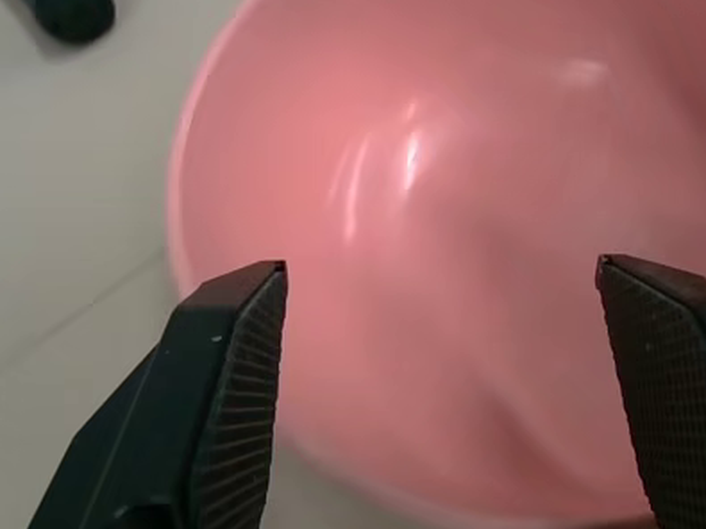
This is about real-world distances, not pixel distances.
| distance between the spot at pixel (x=565, y=33) and the spot at pixel (x=528, y=72) | 1.4 cm |
| the spot at pixel (x=687, y=149) or the spot at pixel (x=113, y=277) in front | the spot at pixel (x=687, y=149) |
| the spot at pixel (x=528, y=72) range from camera | 18.7 cm |
| dist the spot at pixel (x=687, y=149) to the spot at pixel (x=113, y=277) | 18.2 cm |
| farther from viewpoint the spot at pixel (x=619, y=260) vs the spot at pixel (x=565, y=33) | the spot at pixel (x=565, y=33) |
| the spot at pixel (x=204, y=167) range from camera | 16.2 cm |
